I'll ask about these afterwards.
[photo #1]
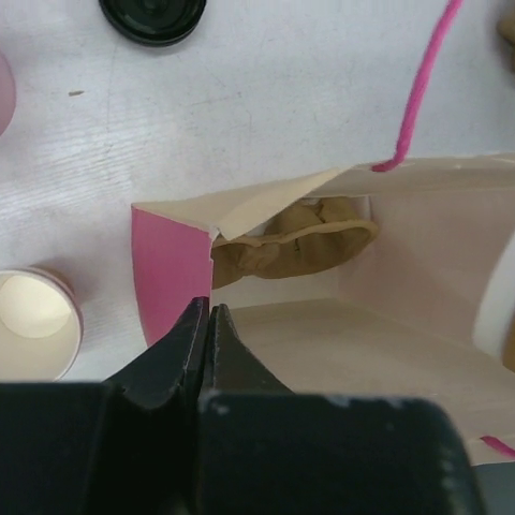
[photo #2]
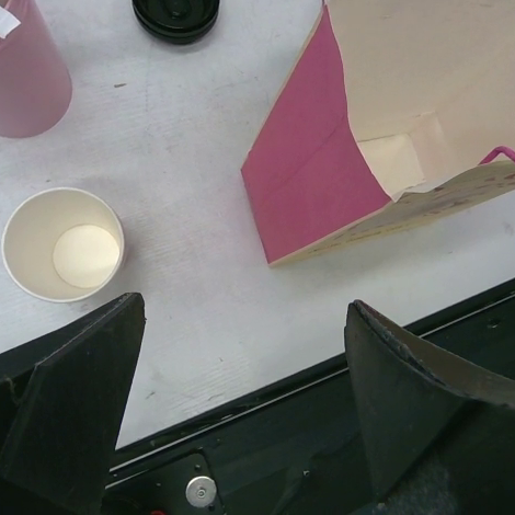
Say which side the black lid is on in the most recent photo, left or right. Left.
